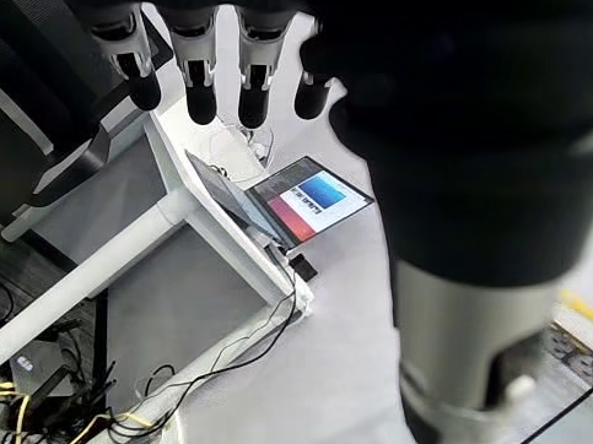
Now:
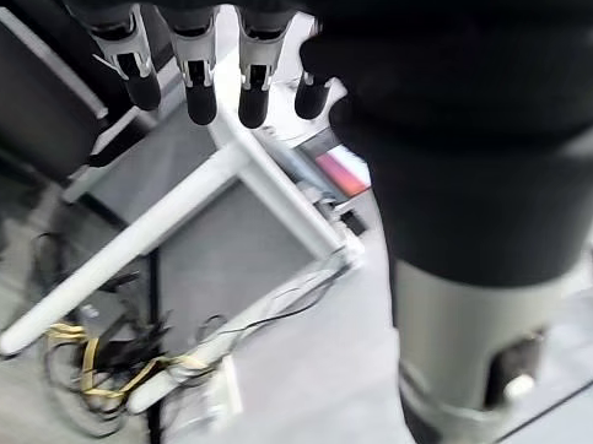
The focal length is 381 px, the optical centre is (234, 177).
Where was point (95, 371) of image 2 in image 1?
[25, 433]
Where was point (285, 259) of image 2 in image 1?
[237, 304]
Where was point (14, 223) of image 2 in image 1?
out of view
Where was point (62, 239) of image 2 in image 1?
out of view
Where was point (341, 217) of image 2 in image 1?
[290, 263]
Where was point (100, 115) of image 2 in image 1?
[45, 152]
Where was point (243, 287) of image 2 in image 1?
[194, 333]
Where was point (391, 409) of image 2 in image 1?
out of view
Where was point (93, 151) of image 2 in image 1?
[37, 188]
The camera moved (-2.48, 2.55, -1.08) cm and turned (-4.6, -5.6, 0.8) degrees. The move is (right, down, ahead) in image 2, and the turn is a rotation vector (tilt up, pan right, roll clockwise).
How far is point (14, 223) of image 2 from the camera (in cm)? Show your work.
Match in image 1: out of view, so can't triangulate
Depth by eye ≈ 103.5 cm
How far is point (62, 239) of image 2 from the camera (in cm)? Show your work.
Match in image 1: out of view, so can't triangulate
Depth by eye ≈ 115.7 cm
